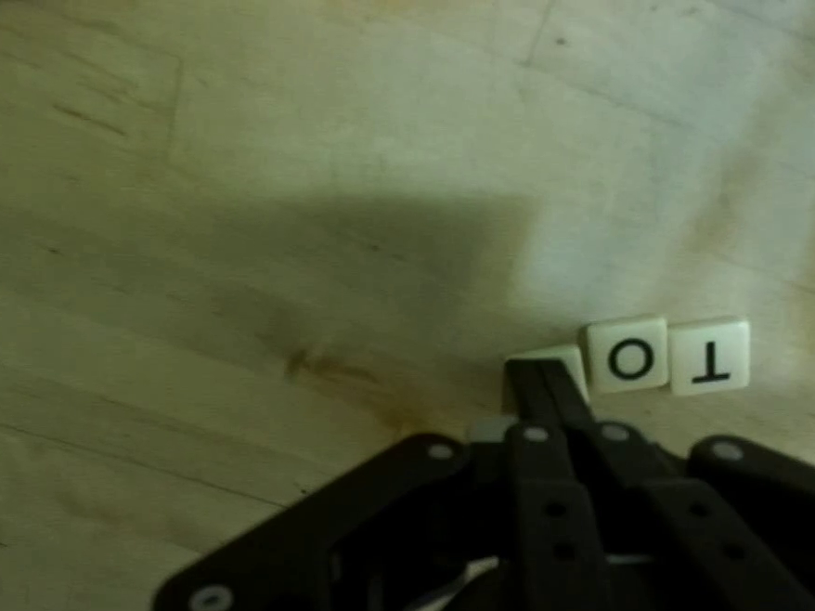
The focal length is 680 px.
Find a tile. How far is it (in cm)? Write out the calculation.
Location: (710, 342)
Endpoints: (670, 359), (748, 353)
Size in the image = √((748 − 670)² + (359 − 353)²) = 78 px
True size ≈ 1.9 cm
Distance from the camera = focal length × true size ÷ size in the image = 680 × 1.9 ÷ 78 = 16.6 cm
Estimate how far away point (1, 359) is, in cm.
18.5
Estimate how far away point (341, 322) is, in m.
0.173
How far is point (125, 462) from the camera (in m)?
0.198
